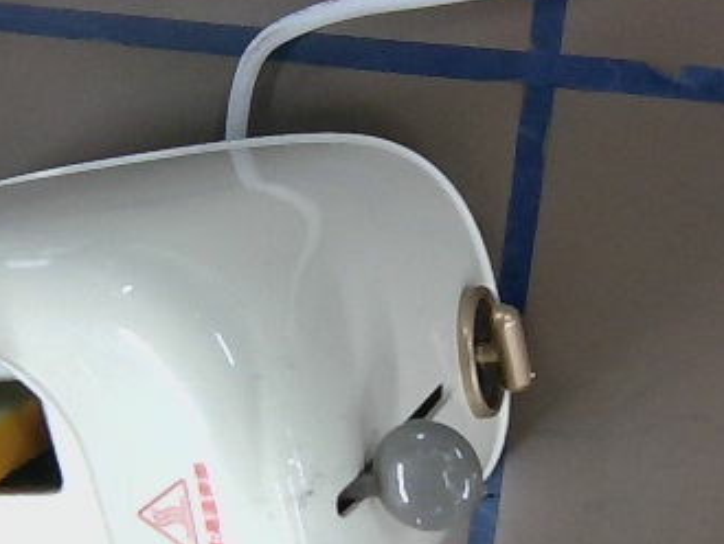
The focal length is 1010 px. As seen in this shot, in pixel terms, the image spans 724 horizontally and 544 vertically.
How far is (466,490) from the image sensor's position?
197mm

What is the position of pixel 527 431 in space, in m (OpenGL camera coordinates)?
(0.057, -0.055, -0.345)

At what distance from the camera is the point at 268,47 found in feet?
1.104

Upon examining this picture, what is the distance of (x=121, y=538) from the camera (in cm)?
21.0

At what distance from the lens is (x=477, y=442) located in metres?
0.296

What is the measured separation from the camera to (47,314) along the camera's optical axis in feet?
0.668

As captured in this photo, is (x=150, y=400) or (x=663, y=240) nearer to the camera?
(x=150, y=400)

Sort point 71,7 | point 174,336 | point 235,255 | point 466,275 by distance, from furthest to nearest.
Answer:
point 71,7 → point 466,275 → point 235,255 → point 174,336

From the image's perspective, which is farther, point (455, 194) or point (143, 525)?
point (455, 194)

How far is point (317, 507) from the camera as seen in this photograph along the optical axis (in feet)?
0.654

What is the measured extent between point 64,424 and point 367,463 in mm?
63

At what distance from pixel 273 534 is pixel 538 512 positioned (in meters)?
0.176

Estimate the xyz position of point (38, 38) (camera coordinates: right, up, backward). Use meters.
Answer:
(-0.115, 0.083, -0.377)

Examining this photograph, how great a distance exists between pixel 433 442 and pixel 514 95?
155 mm

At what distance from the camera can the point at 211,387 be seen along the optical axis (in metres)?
0.195

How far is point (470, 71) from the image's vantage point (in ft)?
1.063

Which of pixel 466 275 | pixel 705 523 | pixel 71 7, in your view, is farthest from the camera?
pixel 71 7

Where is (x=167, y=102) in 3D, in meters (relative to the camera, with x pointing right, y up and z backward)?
(-0.067, 0.059, -0.364)

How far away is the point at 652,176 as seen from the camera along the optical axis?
31.1cm

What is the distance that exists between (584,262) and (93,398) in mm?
177

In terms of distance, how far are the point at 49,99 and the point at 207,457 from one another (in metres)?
0.226

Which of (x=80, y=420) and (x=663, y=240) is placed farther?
(x=663, y=240)

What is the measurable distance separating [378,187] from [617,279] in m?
0.089
